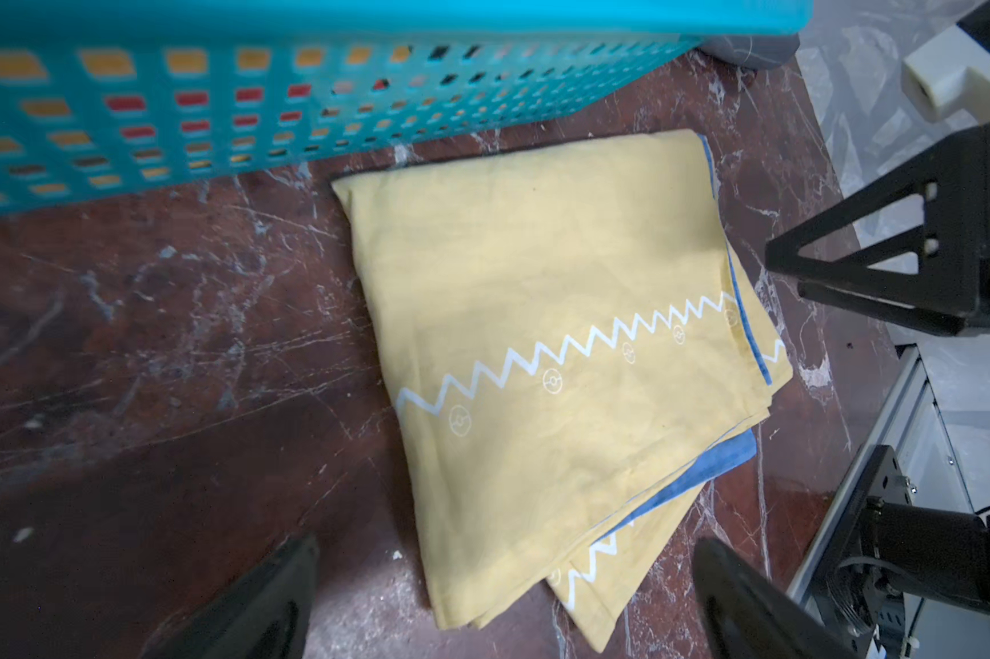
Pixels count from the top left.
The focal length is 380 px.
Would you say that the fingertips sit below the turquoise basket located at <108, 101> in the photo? yes
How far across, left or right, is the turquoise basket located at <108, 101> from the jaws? left: 7.0 centimeters
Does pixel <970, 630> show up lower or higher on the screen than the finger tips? lower
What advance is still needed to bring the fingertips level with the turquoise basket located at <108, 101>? approx. 1.7 centimeters
